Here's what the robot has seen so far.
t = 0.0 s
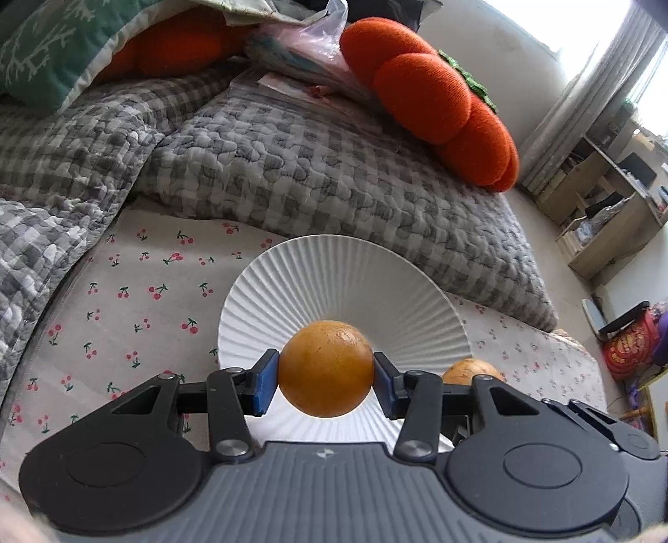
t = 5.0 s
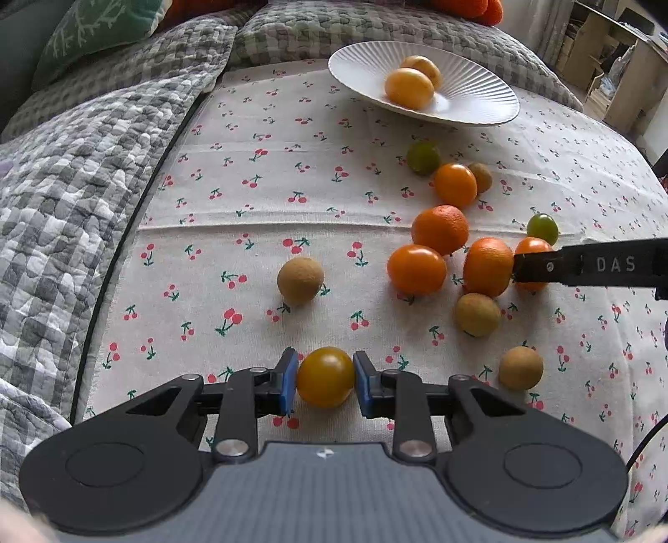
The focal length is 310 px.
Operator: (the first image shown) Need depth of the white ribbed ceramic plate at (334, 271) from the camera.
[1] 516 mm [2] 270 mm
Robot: [2] 270 mm
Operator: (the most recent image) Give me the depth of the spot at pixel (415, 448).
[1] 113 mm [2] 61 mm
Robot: [2] 61 mm
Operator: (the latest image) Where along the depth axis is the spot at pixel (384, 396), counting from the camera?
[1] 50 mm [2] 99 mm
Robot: [2] 99 mm
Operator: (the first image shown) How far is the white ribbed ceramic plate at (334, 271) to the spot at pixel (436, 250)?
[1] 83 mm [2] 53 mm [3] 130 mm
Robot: [3] 130 mm
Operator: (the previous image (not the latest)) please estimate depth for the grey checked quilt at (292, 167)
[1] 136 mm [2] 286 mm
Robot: [2] 286 mm
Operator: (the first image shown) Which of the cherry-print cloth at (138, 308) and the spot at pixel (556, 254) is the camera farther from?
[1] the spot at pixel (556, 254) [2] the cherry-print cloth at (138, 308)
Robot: [1] the spot at pixel (556, 254)
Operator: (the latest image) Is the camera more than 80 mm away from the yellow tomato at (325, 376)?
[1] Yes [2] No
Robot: [1] Yes
